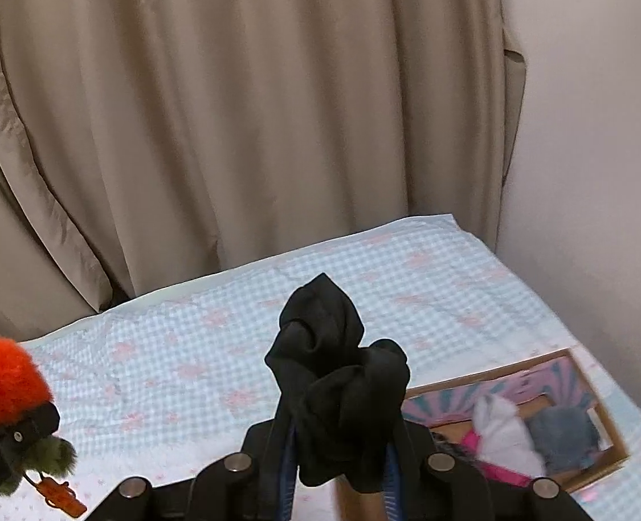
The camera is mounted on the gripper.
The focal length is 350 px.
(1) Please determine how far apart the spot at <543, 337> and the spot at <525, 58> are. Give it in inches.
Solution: Approximately 22.7 inches.
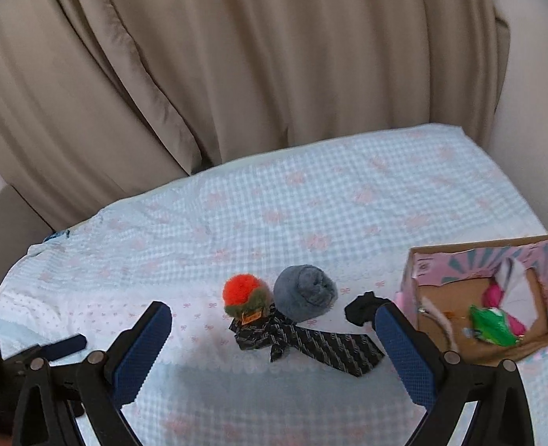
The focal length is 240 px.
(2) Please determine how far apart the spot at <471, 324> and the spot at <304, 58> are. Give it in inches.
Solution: Approximately 26.9 inches.
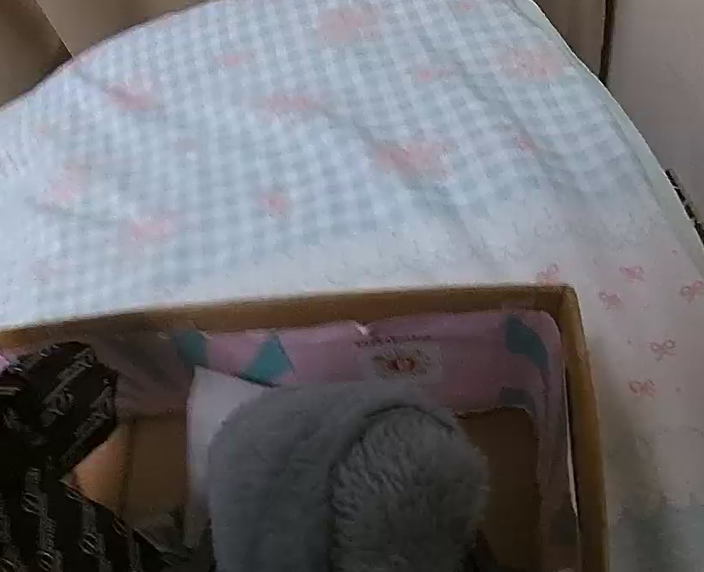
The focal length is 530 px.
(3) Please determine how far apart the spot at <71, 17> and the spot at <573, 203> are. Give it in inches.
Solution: Approximately 25.7 inches.
